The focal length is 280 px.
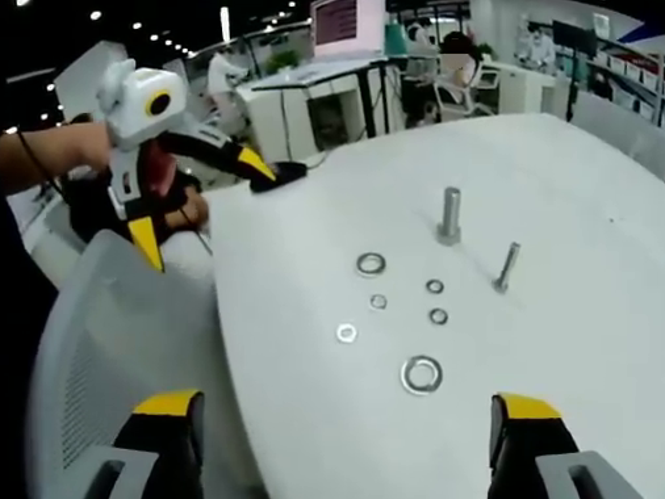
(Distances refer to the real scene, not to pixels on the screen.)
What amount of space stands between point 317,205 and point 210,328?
235mm

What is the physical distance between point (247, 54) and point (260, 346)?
150.24 inches

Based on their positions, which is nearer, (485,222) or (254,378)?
(254,378)

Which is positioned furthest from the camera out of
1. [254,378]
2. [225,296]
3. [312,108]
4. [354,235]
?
[312,108]

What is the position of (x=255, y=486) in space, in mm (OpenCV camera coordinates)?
(-62, 185, 155)

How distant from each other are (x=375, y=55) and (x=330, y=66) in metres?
0.120

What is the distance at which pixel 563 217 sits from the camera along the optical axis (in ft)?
1.020

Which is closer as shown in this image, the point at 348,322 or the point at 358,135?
the point at 348,322

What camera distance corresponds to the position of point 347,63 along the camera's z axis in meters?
0.610

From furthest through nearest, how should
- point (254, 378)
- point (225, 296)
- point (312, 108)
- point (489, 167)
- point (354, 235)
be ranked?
point (312, 108) → point (489, 167) → point (354, 235) → point (225, 296) → point (254, 378)

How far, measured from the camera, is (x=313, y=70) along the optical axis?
2.107 feet

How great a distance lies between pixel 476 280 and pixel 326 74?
532 mm

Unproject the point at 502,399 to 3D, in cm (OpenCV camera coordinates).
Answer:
(6.5, 5.6, 8.0)

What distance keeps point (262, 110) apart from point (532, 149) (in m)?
1.835

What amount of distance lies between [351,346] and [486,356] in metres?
0.122

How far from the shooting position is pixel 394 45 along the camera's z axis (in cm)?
138.2

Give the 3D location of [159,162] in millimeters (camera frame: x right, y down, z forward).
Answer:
(-172, -92, 232)

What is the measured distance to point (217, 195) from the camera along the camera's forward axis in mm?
527

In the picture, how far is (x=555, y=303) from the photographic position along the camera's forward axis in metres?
0.217

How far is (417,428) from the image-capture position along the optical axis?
170mm

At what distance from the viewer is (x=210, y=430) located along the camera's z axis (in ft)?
0.620

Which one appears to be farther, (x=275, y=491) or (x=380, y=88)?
(x=380, y=88)

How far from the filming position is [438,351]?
21.5cm
